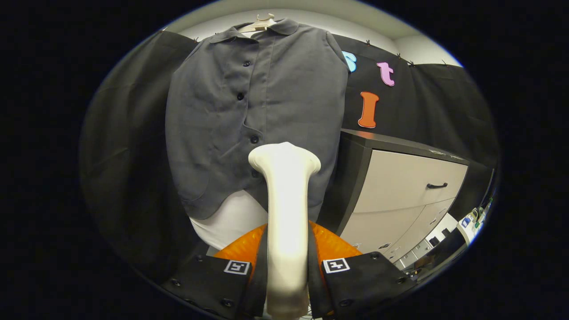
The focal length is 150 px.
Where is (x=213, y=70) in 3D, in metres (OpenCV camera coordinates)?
(-0.184, -0.273, 0.247)

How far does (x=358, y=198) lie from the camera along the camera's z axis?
0.930 feet

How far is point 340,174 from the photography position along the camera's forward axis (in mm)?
339

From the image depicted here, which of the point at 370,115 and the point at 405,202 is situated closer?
the point at 405,202

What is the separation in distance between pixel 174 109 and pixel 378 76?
1363 millimetres

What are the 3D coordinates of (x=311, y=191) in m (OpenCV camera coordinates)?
(0.054, 0.067, 0.325)

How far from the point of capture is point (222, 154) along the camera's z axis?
29.7cm

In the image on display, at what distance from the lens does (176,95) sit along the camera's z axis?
240 mm

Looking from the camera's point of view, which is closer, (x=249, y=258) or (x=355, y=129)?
(x=249, y=258)

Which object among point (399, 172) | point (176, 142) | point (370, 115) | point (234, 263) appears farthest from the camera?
point (370, 115)

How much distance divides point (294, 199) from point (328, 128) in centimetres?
21.8

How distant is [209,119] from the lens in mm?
278

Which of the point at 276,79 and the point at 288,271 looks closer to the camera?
the point at 288,271

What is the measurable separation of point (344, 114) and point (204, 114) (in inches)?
36.90

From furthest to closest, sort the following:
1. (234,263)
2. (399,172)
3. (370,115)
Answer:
(370,115) → (399,172) → (234,263)

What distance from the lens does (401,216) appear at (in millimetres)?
315

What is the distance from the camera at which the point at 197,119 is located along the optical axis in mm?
274

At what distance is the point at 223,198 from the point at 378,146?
351 millimetres

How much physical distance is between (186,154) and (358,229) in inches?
19.61

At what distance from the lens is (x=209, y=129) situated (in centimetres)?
28.3

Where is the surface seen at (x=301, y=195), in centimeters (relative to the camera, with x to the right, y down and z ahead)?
(1.3, 3.2, 13.3)

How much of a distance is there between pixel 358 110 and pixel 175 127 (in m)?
1.10

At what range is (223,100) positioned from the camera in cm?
27.1
